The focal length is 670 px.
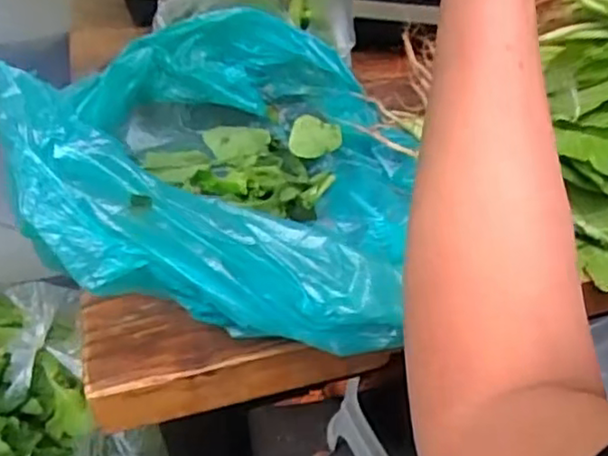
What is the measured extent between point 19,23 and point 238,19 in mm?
998

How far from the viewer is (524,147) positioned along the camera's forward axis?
261mm

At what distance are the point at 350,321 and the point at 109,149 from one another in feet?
0.478

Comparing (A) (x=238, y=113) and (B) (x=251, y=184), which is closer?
(B) (x=251, y=184)

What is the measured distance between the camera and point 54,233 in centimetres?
30.4

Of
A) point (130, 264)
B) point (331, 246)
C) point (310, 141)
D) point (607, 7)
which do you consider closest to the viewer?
point (130, 264)

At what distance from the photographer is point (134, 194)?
1.051ft

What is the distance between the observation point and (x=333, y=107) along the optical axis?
55.5 cm

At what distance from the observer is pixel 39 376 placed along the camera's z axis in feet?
3.205

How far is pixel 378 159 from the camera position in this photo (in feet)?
1.720

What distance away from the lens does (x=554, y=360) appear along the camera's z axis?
0.733 ft

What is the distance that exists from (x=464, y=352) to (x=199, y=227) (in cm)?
16.2

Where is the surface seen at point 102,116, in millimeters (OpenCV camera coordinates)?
(-161, -89, 555)

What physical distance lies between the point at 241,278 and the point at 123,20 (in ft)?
1.908

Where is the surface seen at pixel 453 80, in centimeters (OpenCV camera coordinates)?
(6.2, -6.0, 27.4)

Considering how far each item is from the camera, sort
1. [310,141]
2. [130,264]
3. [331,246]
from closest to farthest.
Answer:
1. [130,264]
2. [331,246]
3. [310,141]

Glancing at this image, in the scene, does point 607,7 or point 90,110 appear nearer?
point 90,110

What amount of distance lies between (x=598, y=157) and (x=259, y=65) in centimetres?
28.2

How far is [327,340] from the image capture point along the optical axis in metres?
0.352

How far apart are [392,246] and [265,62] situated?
209 mm

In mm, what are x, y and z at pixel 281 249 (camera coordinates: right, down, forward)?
(-12, 12, 360)

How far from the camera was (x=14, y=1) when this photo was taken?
1337mm

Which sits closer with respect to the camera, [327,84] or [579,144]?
[579,144]
